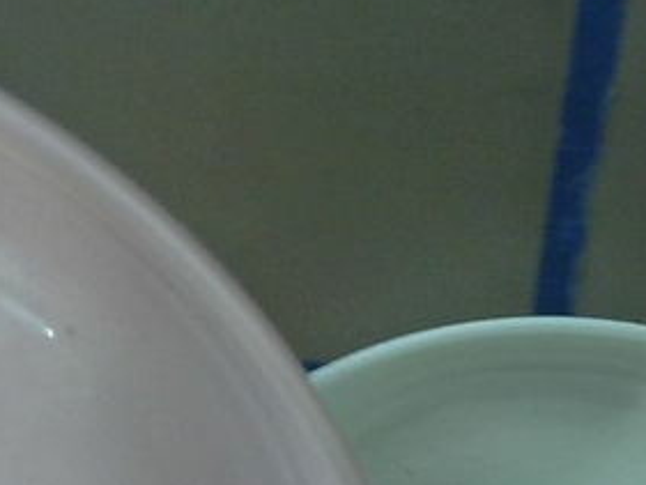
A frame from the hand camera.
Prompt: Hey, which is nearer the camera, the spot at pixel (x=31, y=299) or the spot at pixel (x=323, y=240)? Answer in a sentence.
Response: Depth-wise, of the spot at pixel (x=31, y=299) and the spot at pixel (x=323, y=240), the nearer is the spot at pixel (x=31, y=299).

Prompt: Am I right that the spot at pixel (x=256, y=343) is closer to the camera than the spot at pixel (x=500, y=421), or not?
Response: yes

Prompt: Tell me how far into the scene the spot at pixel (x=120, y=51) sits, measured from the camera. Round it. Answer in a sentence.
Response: From the lens, the spot at pixel (x=120, y=51) is about 0.24m away.

